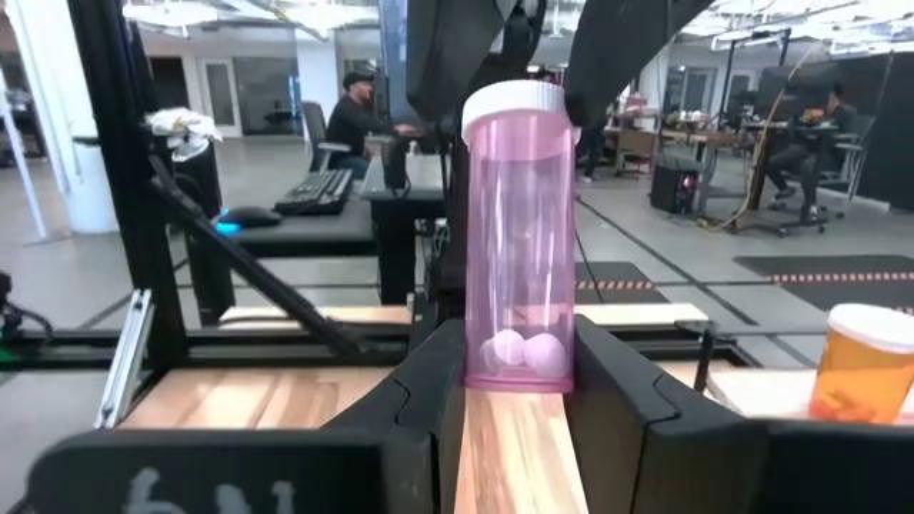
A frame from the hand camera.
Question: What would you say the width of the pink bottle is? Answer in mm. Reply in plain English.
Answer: The pink bottle has a width of 22 millimetres.

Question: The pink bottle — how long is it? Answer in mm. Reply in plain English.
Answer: End to end, the pink bottle spans about 63 millimetres.

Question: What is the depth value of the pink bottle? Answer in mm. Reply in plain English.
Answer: The camera is separated from the pink bottle by 95 millimetres.

